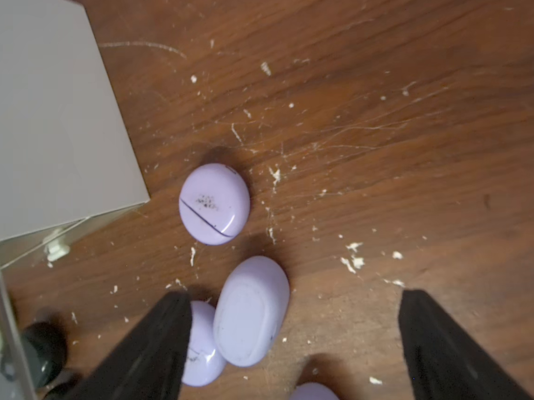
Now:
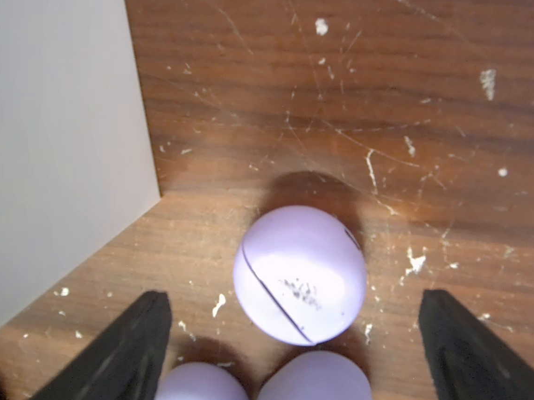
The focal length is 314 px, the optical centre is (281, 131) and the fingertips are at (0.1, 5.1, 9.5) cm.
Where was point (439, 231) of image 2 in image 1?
[279, 151]
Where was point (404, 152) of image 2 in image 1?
[246, 117]
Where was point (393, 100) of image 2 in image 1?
[232, 95]
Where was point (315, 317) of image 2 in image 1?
[219, 216]
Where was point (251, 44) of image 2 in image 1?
[170, 100]
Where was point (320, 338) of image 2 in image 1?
[230, 232]
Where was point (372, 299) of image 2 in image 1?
[264, 209]
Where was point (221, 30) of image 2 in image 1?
[157, 100]
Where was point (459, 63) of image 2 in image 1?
[251, 66]
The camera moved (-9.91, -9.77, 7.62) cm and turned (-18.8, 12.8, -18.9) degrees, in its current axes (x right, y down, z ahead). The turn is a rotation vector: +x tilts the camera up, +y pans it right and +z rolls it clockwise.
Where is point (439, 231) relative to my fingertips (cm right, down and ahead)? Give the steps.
In image 1: (279, 151)
Lens distortion: small
With the camera's turn undone = (279, 151) rotated by (18.8, -12.8, 18.9) degrees = (218, 32)
Disparity in x = 218 − 439 = -221 px
Pixels from centre = 218 − 281 = -63 px
Depth = (focal length × move right − pixels from centre × move ahead) / disparity = (314 × (-9.91) − (-63) × 7.62) / (-221) = (-3111.74 − (-480.06)) / (-221) = -2631.68 / (-221) = 11.9 cm
Right of the camera ≈ 6.0 cm
Down from the camera ≈ 3.5 cm
From the fingertips = (right, down, depth) − fingertips = (6.0, 3.5, 11.9) − (0.1, 5.1, 9.5) = (5.9, -1.6, 2.4) cm
Would the fingertips close on that exact spot? no
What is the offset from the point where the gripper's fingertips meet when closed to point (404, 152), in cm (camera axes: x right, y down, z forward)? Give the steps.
In image 1: (246, 117)
Lens distortion: small
With the camera's turn undone = (246, 117) rotated by (18.8, -12.8, 18.9) degrees = (193, -19)
Disparity in x = 193 − 404 = -211 px
Pixels from centre = 193 − 281 = -88 px
Depth = (focal length × move right − pixels from centre × move ahead) / disparity = (314 × (-9.91) − (-88) × 7.62) / (-211) = (-3111.74 − (-670.56)) / (-211) = -2441.18 / (-211) = 11.6 cm
Right of the camera = (x − centre x) × depth / focal length = (404 − 281) × 11.6 / 314 = 4.5 cm
Down from the camera = (y − centre y) × depth / focal length = (152 − 131) × 11.6 / 314 = 0.8 cm
From the fingertips = (right, down, depth) − fingertips = (4.5, 0.8, 11.6) − (0.1, 5.1, 9.5) = (4.4, -4.3, 2.1) cm
Would the fingertips close on that exact spot? no
